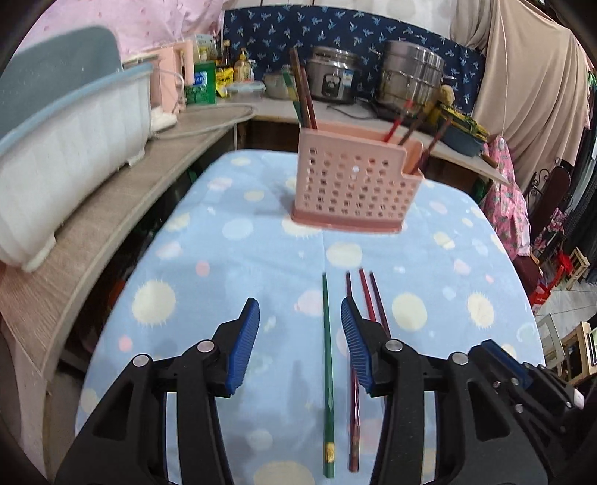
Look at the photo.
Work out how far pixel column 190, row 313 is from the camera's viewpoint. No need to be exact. 23 cm.
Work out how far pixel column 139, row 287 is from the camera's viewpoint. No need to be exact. 24 cm.
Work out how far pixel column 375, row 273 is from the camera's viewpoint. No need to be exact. 29 cm.
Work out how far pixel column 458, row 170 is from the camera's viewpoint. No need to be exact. 76 cm.
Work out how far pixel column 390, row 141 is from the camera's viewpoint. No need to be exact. 30 cm.
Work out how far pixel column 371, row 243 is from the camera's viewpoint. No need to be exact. 33 cm.
